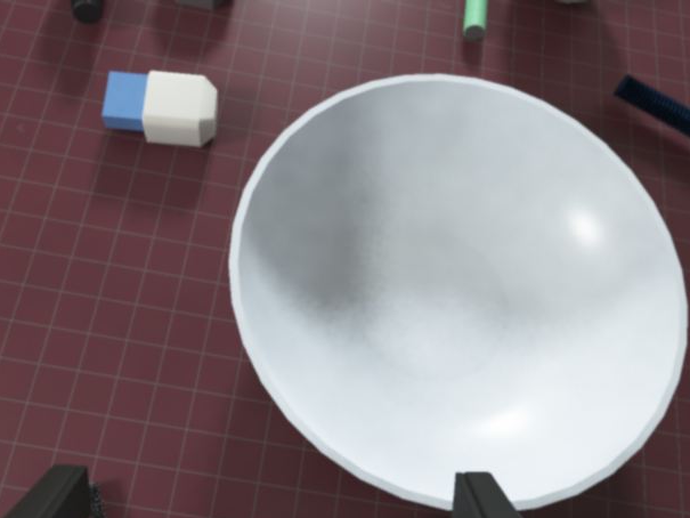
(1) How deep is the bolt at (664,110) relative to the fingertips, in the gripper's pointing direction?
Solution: Roughly 182 mm
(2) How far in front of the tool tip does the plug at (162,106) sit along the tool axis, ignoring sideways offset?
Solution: Roughly 141 mm
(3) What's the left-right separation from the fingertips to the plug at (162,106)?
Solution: 55 mm to the left
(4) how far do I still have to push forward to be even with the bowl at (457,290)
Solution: Roughly 124 mm
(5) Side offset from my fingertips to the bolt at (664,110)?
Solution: 182 mm to the right
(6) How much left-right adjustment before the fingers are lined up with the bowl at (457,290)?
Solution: 74 mm to the right
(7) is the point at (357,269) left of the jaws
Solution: No
